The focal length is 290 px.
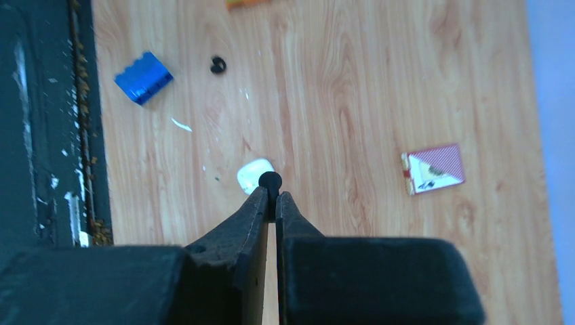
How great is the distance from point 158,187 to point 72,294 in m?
0.426

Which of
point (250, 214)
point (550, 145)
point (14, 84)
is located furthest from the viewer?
point (550, 145)

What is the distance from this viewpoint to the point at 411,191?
44.9cm

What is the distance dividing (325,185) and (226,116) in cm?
18.5

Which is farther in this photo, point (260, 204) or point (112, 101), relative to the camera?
point (112, 101)

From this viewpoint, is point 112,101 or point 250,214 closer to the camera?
point 250,214

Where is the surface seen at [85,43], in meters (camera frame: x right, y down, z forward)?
(-0.292, -0.172, 0.422)

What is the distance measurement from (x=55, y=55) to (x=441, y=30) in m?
0.597

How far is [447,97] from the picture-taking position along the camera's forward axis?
18.84 inches

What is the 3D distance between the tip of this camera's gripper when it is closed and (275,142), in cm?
29.9

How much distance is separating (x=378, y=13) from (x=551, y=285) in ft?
1.780

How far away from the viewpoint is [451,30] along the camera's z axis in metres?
0.483

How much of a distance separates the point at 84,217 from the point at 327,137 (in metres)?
0.374

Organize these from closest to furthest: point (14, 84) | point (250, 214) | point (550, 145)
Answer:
point (250, 214) → point (14, 84) → point (550, 145)

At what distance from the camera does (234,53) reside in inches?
17.39

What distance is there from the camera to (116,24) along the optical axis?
0.424m

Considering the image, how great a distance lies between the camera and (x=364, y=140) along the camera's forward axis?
0.461 meters

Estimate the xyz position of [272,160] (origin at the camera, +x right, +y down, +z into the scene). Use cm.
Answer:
(-1.8, 0.0, 44.4)

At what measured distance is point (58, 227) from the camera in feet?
1.336

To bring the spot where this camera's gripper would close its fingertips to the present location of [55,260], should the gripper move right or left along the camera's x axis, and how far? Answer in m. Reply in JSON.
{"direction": "left", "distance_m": 0.020}

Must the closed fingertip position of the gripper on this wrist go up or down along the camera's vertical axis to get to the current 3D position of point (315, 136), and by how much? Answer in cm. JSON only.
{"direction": "up", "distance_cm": 5.6}

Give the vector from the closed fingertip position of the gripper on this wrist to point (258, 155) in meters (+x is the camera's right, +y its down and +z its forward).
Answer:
(-0.034, -0.026, 0.292)

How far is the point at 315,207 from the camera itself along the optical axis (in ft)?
1.474

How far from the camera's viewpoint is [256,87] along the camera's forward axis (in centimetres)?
44.4

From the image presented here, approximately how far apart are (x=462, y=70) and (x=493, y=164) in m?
0.168

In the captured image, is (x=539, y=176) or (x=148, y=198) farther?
(x=539, y=176)

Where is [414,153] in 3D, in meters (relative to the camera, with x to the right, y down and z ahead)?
(0.201, -0.012, 0.449)
